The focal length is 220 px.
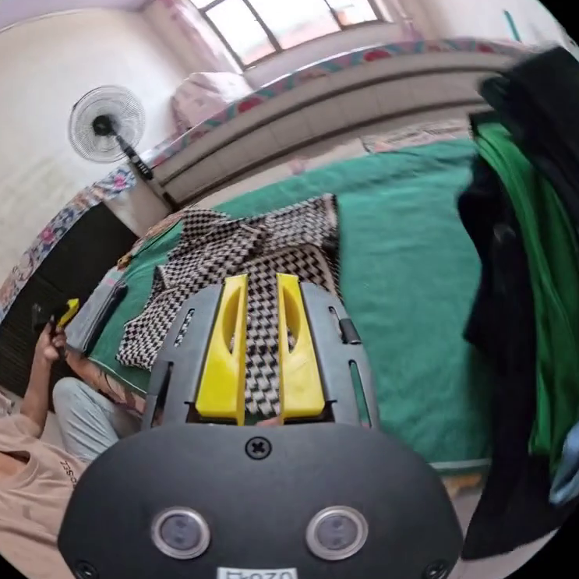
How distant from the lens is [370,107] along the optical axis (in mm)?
1078

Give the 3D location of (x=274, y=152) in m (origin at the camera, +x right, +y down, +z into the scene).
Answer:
(-0.088, -0.990, 1.415)

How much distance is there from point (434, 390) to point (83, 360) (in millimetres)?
1193

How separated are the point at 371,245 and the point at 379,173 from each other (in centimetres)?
29.6

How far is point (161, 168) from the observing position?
58.49 inches

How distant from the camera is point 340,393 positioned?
0.07 m

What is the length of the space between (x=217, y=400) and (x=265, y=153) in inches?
67.31

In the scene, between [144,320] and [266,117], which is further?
[266,117]

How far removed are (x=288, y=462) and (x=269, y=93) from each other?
1.65 meters

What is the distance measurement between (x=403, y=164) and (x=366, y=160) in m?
0.13

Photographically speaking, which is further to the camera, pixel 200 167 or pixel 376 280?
pixel 200 167

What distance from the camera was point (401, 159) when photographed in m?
0.57

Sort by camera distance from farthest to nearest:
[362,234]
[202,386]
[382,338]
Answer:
[362,234]
[382,338]
[202,386]

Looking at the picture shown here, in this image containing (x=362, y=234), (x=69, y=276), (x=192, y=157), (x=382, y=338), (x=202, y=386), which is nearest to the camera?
(x=202, y=386)

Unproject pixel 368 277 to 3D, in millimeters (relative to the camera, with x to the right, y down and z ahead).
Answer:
(147, -21, 400)

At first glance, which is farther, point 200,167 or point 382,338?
point 200,167

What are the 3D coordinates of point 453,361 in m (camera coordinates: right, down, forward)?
(0.236, 0.102, 0.258)

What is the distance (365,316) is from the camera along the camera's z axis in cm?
35.8

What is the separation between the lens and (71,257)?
3.159ft

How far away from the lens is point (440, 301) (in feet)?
1.04

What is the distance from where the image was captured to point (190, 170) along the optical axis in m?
1.52

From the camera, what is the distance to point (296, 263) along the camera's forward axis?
45.9 centimetres

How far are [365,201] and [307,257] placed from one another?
0.25 m
